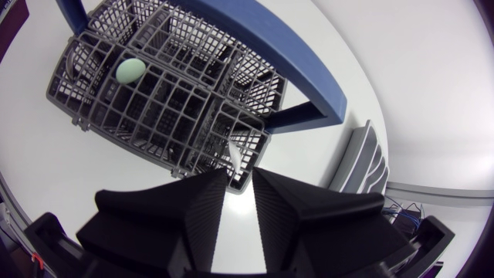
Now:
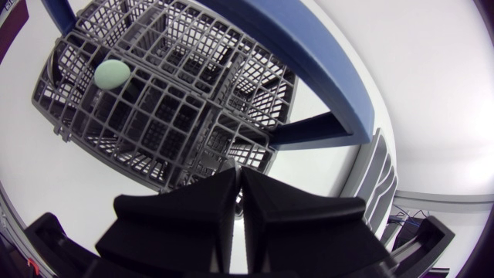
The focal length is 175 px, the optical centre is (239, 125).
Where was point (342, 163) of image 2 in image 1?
[333, 152]
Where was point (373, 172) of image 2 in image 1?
[364, 162]
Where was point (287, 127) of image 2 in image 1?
[279, 113]
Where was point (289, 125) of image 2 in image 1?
[281, 112]
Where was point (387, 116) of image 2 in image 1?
[379, 111]
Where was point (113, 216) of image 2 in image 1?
hidden
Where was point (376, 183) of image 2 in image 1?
[366, 173]
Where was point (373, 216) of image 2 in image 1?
hidden
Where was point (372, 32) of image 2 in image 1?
[366, 31]
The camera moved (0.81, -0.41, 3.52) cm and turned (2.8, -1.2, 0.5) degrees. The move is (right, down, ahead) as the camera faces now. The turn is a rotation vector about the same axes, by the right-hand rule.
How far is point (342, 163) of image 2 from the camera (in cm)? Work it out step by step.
Match in image 1: (333, 152)
Lens distortion: too large to triangulate
Depth by eye ≈ 34.4 cm
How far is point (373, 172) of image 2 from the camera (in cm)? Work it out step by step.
Match in image 1: (364, 162)
Lens distortion: too large to triangulate
Depth by eye ≈ 35.0 cm
